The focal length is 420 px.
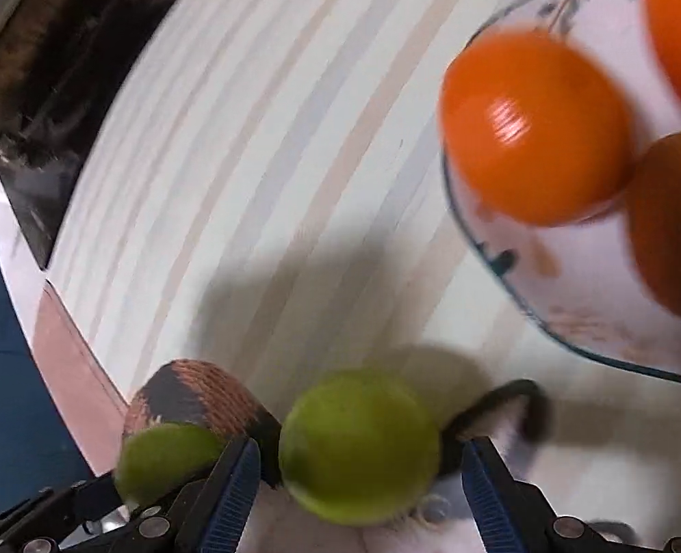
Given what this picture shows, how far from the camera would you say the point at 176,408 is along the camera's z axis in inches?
8.98

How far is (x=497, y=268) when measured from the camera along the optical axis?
123mm

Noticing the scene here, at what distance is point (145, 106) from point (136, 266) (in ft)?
0.491

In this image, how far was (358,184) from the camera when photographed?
19.1 centimetres

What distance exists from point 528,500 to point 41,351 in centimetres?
45.6

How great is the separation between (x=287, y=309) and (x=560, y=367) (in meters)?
0.122

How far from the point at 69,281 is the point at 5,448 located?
3.887ft

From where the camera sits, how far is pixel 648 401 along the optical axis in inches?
4.47

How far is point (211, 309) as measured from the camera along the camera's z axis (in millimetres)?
225

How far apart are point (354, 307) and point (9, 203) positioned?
26.23 inches

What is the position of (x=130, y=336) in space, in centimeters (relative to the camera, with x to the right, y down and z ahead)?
(-14.6, 3.7, 26.5)

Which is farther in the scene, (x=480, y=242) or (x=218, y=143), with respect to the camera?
(x=218, y=143)

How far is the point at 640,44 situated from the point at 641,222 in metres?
0.102

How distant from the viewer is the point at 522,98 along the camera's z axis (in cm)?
9.3

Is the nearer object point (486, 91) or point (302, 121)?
point (486, 91)

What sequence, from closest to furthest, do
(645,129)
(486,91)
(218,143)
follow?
(486,91) → (645,129) → (218,143)

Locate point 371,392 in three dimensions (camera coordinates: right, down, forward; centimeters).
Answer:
(0.9, 3.5, 12.3)

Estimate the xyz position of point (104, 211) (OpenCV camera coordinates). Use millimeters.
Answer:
(-200, -61, 318)

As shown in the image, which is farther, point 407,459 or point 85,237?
point 85,237

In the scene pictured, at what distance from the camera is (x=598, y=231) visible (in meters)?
0.127

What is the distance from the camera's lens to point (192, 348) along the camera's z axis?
0.748 ft

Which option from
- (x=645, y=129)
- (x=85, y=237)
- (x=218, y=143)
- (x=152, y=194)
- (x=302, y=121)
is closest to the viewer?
(x=645, y=129)

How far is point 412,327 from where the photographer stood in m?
0.165
